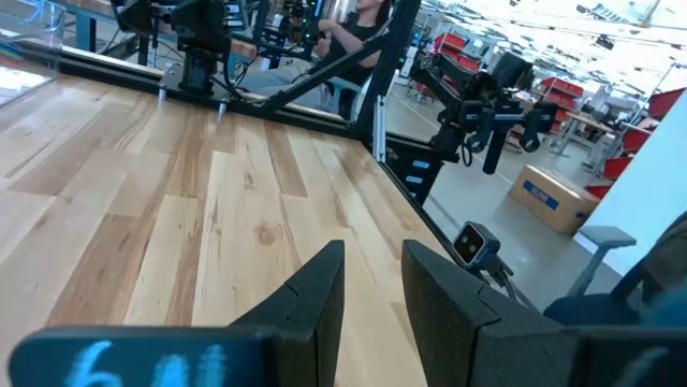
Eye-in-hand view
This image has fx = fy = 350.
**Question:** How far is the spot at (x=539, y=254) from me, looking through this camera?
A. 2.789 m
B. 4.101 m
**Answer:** A.

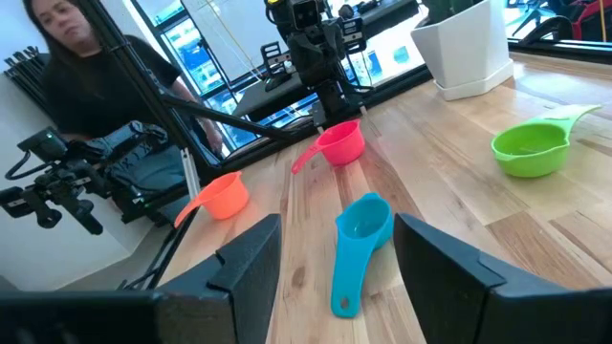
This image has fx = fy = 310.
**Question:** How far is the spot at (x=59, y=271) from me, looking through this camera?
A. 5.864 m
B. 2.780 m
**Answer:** B.

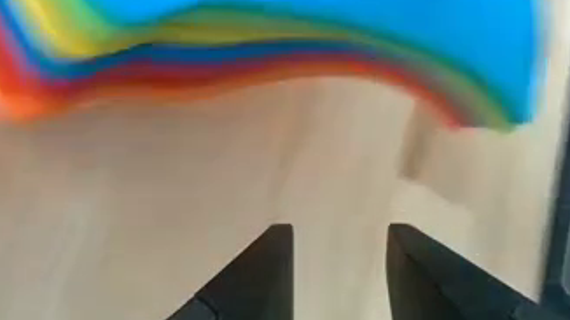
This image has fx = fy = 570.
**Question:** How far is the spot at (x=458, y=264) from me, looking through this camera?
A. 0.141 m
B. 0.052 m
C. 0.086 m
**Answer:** C.

